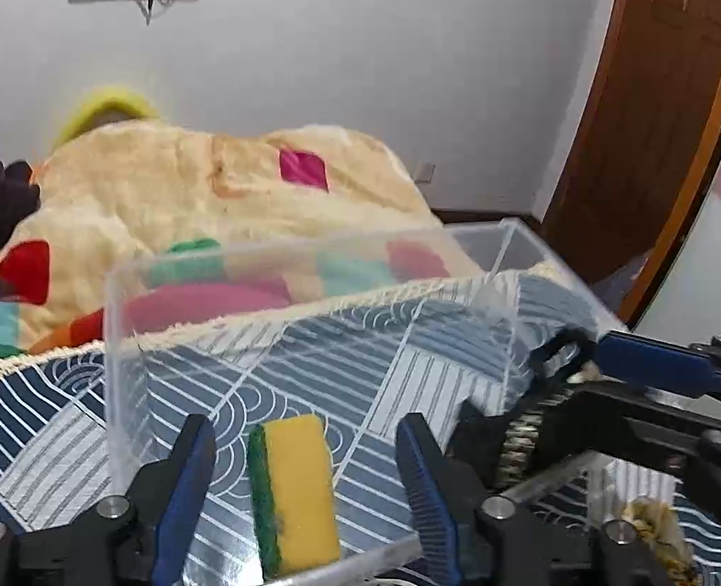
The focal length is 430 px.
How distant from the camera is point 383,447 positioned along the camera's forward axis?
22.1 centimetres

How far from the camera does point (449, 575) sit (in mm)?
67

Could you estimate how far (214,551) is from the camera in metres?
0.16

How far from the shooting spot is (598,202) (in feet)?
6.43

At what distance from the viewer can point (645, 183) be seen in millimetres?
1684

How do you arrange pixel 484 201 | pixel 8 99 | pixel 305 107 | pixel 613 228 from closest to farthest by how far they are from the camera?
pixel 8 99 < pixel 305 107 < pixel 613 228 < pixel 484 201

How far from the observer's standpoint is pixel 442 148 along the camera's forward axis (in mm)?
1858

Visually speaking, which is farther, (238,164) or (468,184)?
(468,184)

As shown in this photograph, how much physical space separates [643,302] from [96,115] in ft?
6.20

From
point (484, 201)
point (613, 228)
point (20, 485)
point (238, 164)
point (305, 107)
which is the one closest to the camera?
point (20, 485)

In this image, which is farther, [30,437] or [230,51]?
[230,51]

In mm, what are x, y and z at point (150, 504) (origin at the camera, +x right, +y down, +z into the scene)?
(-41, 43, 72)

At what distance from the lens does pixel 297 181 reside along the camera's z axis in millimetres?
673

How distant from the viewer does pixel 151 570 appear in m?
0.06

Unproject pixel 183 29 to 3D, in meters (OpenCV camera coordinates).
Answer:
(-0.526, -0.848, 1.100)

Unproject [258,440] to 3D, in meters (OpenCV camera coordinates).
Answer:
(-0.041, 0.061, 0.168)

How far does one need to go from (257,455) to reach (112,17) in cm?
140.0

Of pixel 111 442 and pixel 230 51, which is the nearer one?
pixel 111 442

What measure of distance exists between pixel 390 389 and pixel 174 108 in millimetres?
1361

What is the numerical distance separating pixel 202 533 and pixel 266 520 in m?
0.04

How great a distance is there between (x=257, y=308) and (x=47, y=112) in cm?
135.5

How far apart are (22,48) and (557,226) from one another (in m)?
2.56

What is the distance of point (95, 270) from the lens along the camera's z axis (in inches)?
18.13
